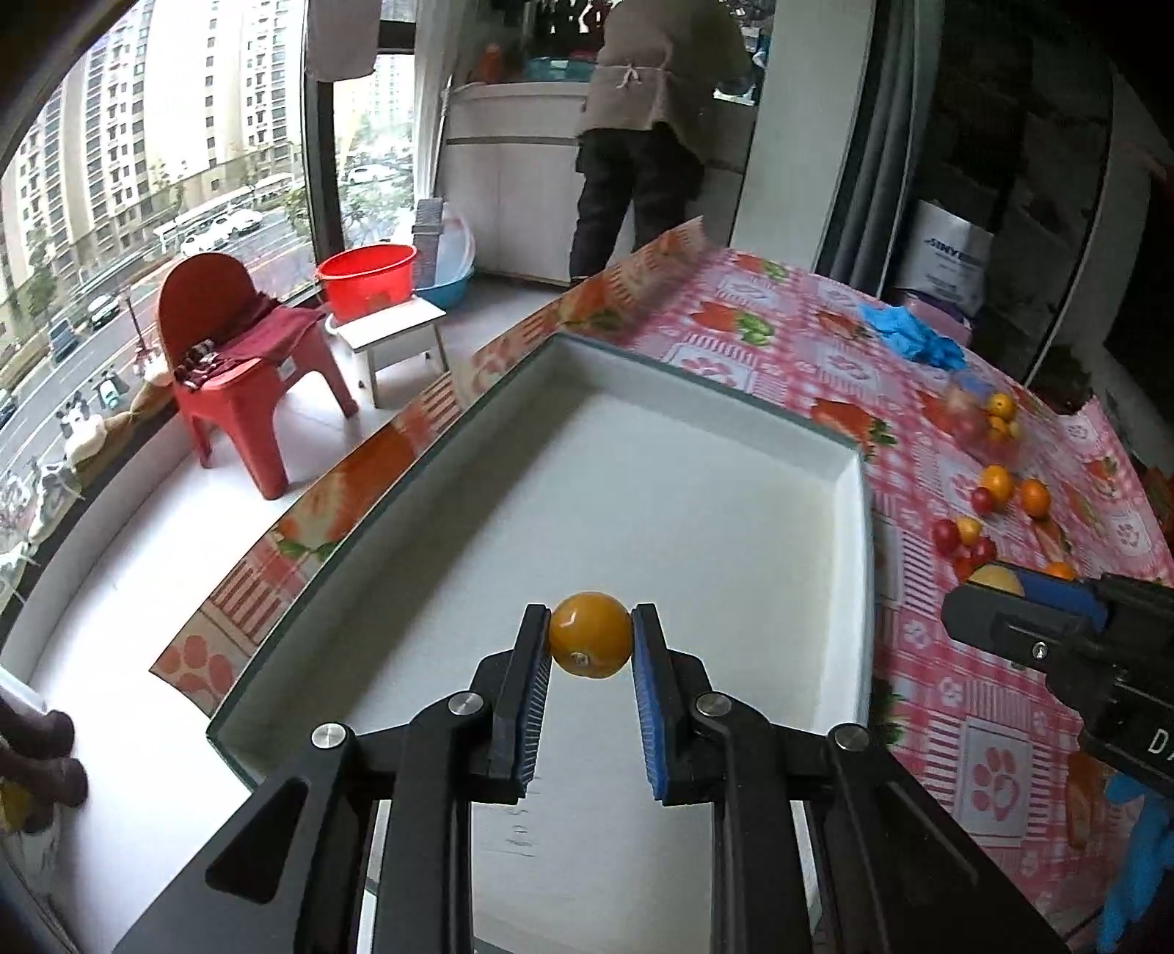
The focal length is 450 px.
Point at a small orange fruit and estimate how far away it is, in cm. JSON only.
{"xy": [588, 630], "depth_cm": 11.1}
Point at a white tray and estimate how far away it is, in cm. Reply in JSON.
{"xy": [613, 472], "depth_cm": 25.1}
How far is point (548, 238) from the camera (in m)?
1.48
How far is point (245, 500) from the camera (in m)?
0.90
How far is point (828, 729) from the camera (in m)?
0.15
